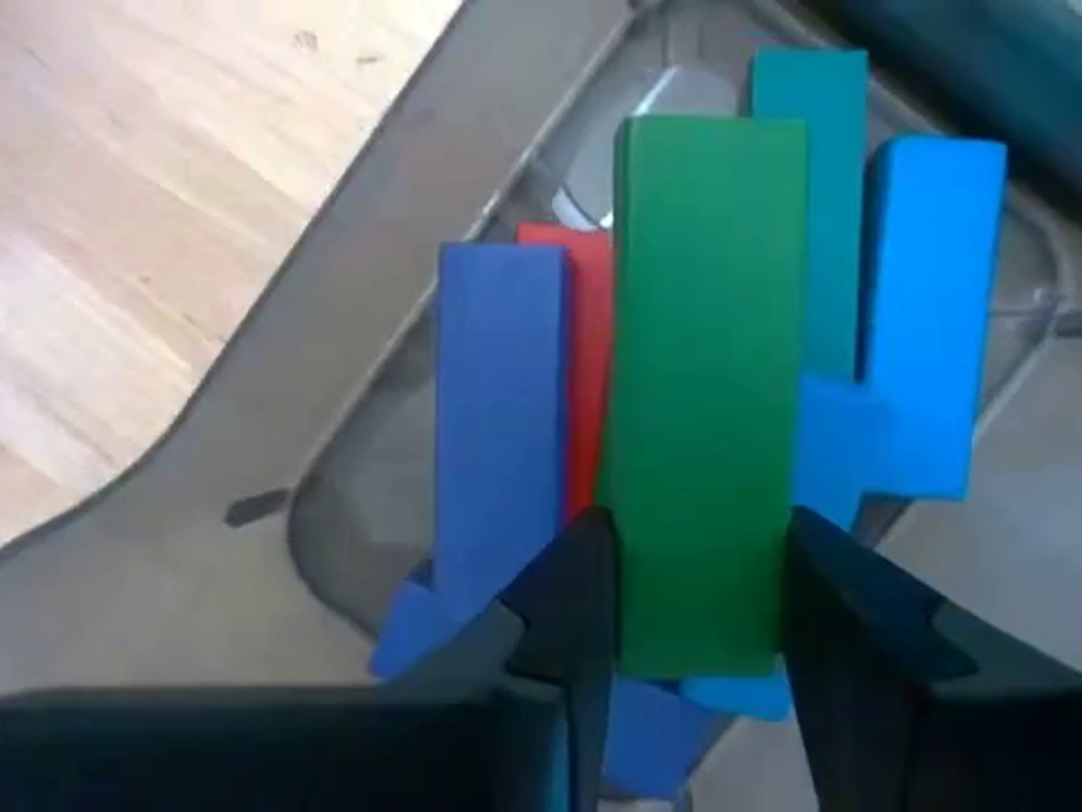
Between the green bar-shaped block at (711, 172) and the red block at (587, 244), which is at greater depth?
red block
